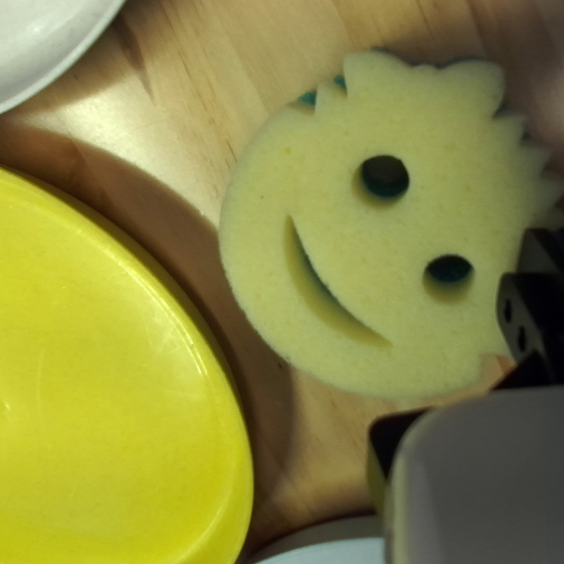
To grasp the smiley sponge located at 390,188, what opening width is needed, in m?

0.081 meters.

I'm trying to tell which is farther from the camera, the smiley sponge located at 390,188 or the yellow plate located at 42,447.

The yellow plate.

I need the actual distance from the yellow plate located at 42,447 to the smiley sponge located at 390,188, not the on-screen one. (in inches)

8.2 inches.

